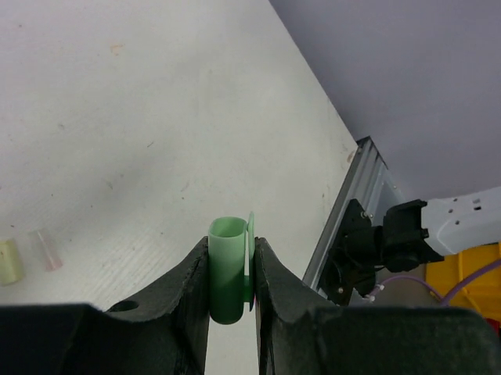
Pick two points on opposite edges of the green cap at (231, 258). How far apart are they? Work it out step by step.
Physical size: about 4.2 cm
Edge pixels: (231, 216), (231, 323)
Size in pixels = 323 - 216 = 107 px
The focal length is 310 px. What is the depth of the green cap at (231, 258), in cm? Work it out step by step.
Depth = focal length * physical size / size in pixels = 310 * 4.2 / 107 = 12.2 cm
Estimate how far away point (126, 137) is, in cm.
30.6
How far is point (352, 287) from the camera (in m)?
0.485
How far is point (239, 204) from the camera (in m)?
0.387
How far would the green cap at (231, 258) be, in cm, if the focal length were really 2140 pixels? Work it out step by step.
Depth = focal length * physical size / size in pixels = 2140 * 4.2 / 107 = 84.0 cm
